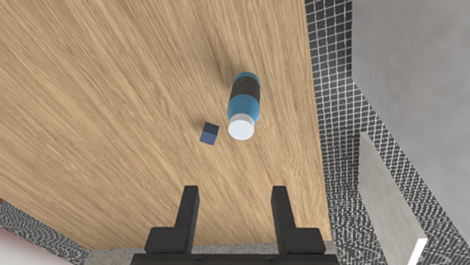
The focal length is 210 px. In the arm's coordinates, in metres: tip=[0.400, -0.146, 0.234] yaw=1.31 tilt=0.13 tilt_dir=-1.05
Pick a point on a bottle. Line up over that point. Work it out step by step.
Bottle: at (244, 105)
Spot straight below the gripper: (249, 66)
Error right in the picture: about -0.002 m
Error up in the picture: about -0.012 m
Picture right, in the arm's axes = (cos(yaw), sin(yaw)) = (cos(1.31), sin(1.31)) = (0.258, 0.966)
Picture up, in the arm's axes = (-sin(yaw), cos(yaw)) = (-0.966, 0.258)
Move = error right * picture right + error up * picture up = -0.002 * (0.258, 0.966) + (-0.012) * (-0.966, 0.258) = (0.011, -0.005) m
Target = tip + move = (0.400, -0.146) + (0.011, -0.005) = (0.411, -0.151) m
Length of the move = sqrt(0.011^2 + (-0.005)^2) = 0.012 m
Lined up before the move (within 0.02 m)? 0.012 < 0.02, so yes
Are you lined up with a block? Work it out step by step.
Block: at (209, 133)
Spot straight below the gripper: (249, 66)
Error right in the picture: about -0.064 m
Error up in the picture: about -0.114 m
Picture right, in the arm's axes = (cos(yaw), sin(yaw)) = (cos(1.31), sin(1.31)) = (0.258, 0.966)
Picture up, in the arm's axes = (-sin(yaw), cos(yaw)) = (-0.966, 0.258)
Move = error right * picture right + error up * picture up = -0.064 * (0.258, 0.966) + (-0.114) * (-0.966, 0.258) = (0.094, -0.091) m
Target = tip + move = (0.400, -0.146) + (0.094, -0.091) = (0.494, -0.237) m
Length of the move = sqrt(0.094^2 + (-0.091)^2) = 0.131 m
Lined up (within 0.02 m)? 0.131 >= 0.02, so no
